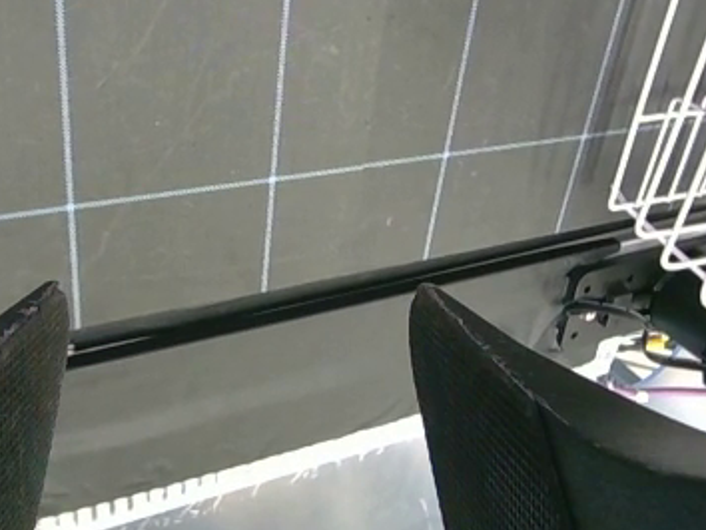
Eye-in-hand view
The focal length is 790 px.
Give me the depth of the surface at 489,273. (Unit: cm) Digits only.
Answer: 52.6
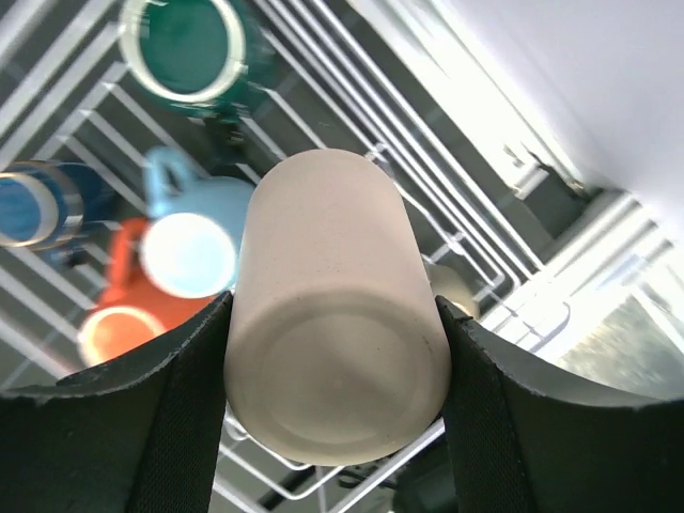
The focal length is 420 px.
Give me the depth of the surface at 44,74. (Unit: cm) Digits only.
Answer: 35.2
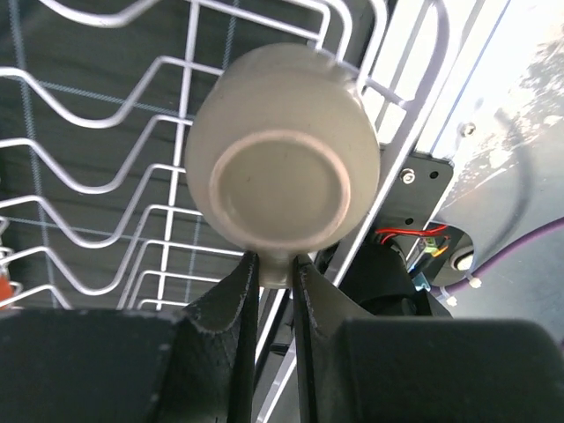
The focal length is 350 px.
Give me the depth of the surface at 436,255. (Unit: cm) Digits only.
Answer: 29.1
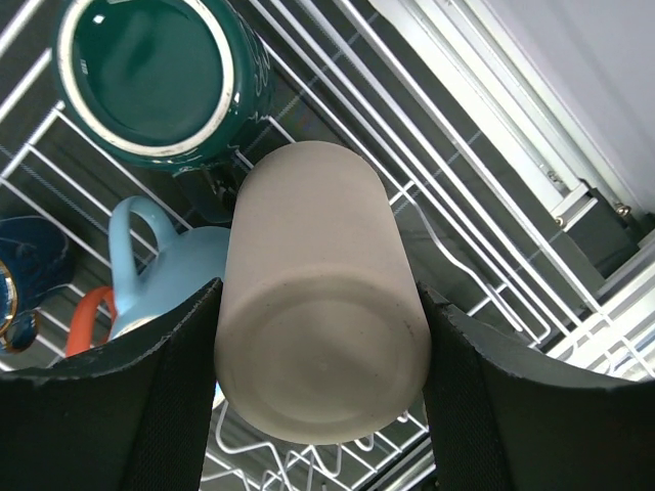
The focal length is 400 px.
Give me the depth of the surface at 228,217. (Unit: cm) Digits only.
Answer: 21.2
